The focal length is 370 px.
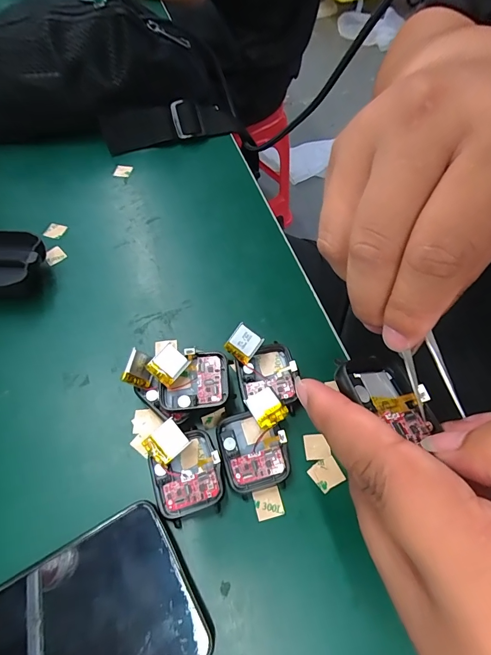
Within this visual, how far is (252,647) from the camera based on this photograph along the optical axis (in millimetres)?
175

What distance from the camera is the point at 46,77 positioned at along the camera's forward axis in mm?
338

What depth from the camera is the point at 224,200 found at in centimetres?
33.4

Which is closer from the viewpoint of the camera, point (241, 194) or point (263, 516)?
point (263, 516)

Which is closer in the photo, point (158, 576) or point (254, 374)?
point (158, 576)

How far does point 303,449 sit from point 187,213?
22.1 cm

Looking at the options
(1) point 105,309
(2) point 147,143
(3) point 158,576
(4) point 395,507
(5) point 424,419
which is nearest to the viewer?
(4) point 395,507

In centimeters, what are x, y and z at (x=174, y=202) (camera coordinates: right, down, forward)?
(-6.4, -11.2, 33.0)

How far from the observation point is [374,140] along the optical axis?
0.426 feet

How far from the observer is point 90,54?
34.0cm

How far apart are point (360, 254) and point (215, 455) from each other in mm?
139

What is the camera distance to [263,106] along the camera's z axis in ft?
3.002

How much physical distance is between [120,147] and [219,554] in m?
0.367

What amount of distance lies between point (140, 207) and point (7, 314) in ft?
0.464

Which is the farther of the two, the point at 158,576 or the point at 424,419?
the point at 158,576

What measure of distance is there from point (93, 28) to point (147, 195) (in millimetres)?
163

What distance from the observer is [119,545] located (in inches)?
7.34

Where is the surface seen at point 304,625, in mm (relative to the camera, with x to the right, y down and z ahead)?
(29, 147, 181)

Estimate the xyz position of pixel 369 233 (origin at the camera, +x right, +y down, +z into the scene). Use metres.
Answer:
(0.044, -0.033, 0.129)

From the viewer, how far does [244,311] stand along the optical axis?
276 millimetres

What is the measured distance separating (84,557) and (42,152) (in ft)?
1.216

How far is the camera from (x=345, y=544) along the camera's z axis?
0.201 m

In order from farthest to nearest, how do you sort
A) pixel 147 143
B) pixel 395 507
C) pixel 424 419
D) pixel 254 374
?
1. pixel 147 143
2. pixel 254 374
3. pixel 424 419
4. pixel 395 507
